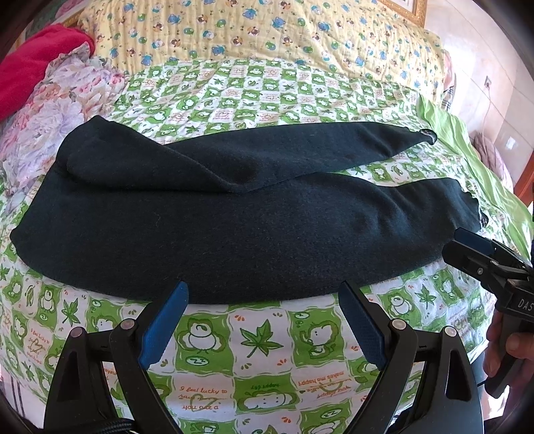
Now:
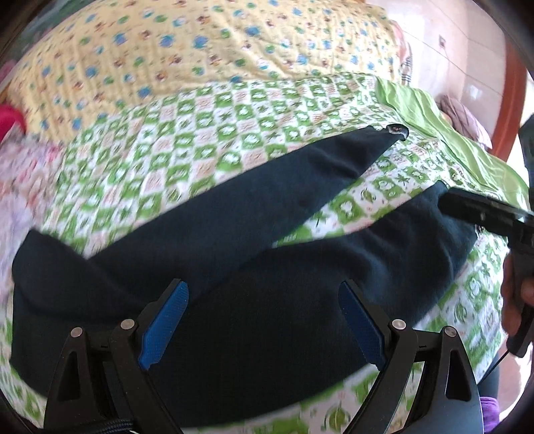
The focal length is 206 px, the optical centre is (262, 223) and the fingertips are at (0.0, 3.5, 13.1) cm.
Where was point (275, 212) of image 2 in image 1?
[327, 155]
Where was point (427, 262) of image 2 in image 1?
[439, 223]
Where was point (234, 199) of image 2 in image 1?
[296, 136]
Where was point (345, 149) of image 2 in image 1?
[384, 134]
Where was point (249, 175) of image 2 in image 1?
[309, 126]
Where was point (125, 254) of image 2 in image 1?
[199, 146]
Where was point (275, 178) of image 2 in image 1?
[329, 133]
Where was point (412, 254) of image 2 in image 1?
[428, 217]
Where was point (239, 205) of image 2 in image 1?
[299, 142]
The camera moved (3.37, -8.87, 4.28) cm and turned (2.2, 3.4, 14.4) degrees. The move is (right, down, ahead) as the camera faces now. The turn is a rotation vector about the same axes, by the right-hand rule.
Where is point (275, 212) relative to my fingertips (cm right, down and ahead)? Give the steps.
In image 1: (327, 155)
Lens distortion: too large to triangulate
Depth by eye ≈ 22.3 cm
Right of the camera = (x - centre x) * depth / focal length = (275 - 262) * 22.3 / 206 = 1.4 cm
Down from the camera = (y - centre y) * depth / focal length = (212 - 223) * 22.3 / 206 = -1.2 cm
Offset = (right, down, depth) - fingertips = (1.4, -1.2, 22.3) - (0.0, 3.5, 13.1) = (1.4, -4.7, 9.2) cm
Would closing now pinch that exact spot? no
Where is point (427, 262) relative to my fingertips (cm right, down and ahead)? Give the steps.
In image 1: (439, 223)
Lens distortion: too large to triangulate
Depth by eye ≈ 15.7 cm
Right of the camera ≈ 16.8 cm
Down from the camera ≈ 4.0 cm
Offset = (right, down, depth) - fingertips = (16.8, 4.0, 15.7) - (0.0, 3.5, 13.1) = (16.8, 0.5, 2.6) cm
Would closing now pinch that exact spot? no
